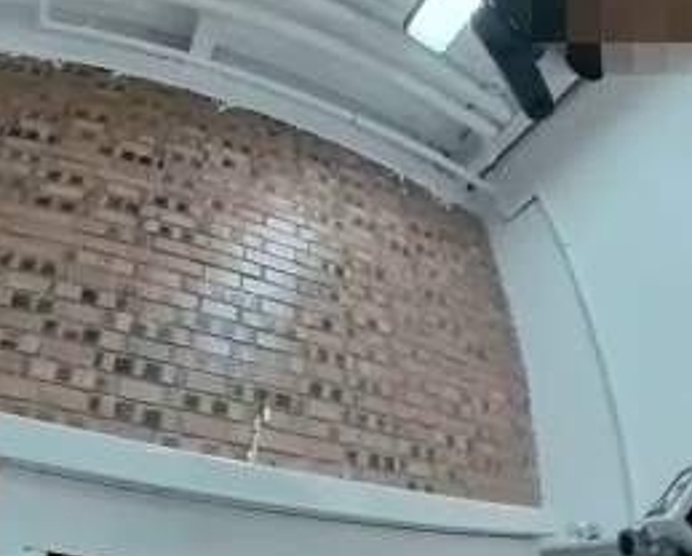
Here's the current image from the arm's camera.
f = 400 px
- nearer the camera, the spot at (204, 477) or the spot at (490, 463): spot at (204, 477)
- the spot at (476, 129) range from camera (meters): 2.3
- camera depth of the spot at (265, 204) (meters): 1.5
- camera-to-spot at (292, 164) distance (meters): 1.8
